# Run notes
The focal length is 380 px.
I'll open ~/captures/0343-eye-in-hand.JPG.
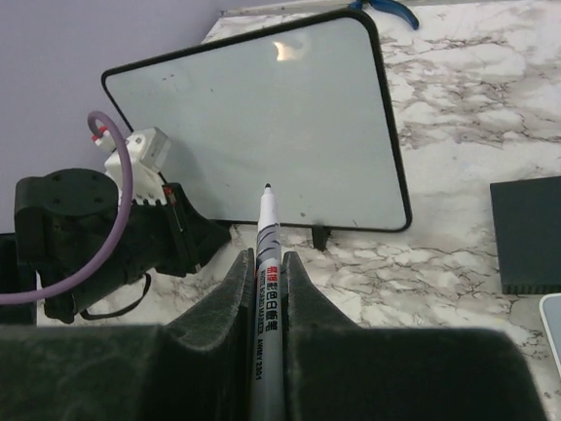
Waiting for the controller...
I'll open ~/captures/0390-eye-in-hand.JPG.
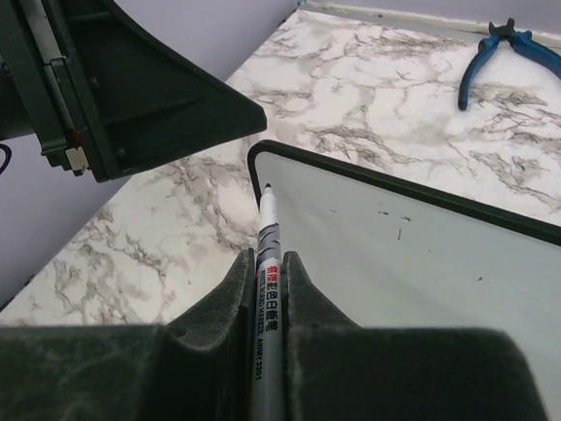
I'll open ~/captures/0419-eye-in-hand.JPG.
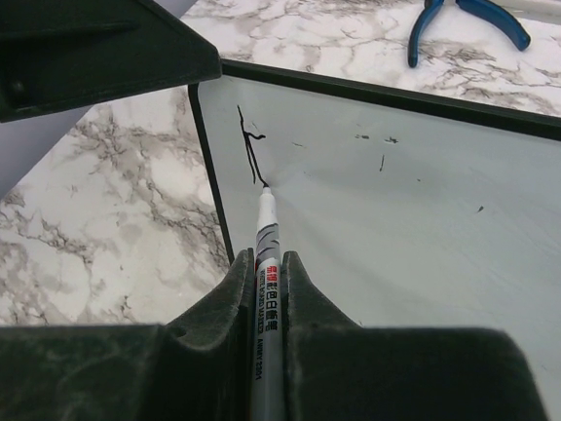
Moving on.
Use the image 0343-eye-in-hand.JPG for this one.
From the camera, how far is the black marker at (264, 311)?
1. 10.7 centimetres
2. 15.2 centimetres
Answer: 1
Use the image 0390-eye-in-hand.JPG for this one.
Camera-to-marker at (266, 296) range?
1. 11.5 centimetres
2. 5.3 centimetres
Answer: 1
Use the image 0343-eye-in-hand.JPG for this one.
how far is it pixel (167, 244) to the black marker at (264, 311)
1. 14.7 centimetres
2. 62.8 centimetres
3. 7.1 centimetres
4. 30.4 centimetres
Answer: 4
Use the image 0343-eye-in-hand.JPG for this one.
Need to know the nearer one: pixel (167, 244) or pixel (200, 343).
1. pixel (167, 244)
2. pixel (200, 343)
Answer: 2
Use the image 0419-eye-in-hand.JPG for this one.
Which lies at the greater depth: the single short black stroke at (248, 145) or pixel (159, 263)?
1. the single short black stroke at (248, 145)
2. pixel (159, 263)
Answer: 2
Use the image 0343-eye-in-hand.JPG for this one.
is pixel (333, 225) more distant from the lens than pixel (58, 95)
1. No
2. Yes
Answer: 1
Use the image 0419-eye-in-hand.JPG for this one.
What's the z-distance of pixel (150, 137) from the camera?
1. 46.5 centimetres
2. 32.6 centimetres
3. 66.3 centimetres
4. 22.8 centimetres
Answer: 1
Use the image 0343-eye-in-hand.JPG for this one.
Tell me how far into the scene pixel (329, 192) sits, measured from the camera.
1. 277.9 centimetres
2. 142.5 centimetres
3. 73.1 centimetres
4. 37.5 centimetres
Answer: 4
